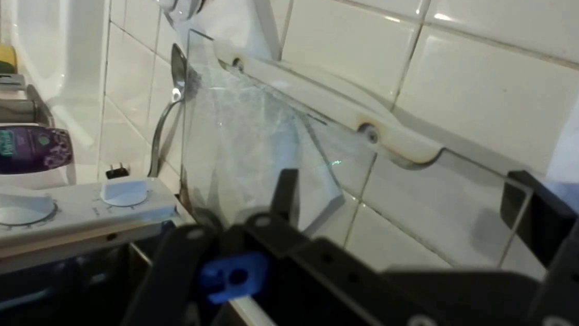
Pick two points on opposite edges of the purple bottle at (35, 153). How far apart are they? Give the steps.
Physical size: about 8.9 cm
Edge pixels: (34, 126), (36, 172)
Apparent size = sqrt((36 - 34)^2 + (172 - 126)^2) = 46 px
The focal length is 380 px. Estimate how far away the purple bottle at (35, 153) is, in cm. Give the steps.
Depth = focal length * physical size / apparent size = 380 * 8.9 / 46 = 73.5 cm
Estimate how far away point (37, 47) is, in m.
1.062
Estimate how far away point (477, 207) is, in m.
0.195
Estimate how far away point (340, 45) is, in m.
0.252
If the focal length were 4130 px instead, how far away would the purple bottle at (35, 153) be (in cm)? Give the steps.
Depth = focal length * physical size / apparent size = 4130 * 8.9 / 46 = 799.1 cm
